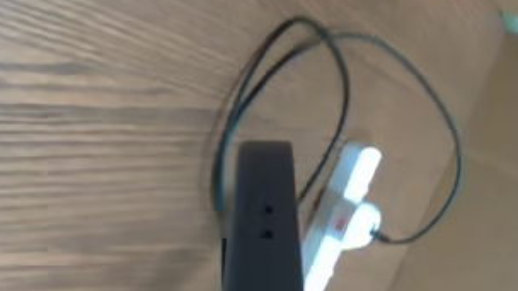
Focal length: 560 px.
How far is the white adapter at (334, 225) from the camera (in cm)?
61.3
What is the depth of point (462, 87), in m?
0.847
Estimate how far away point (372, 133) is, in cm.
66.0
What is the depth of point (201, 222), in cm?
46.3
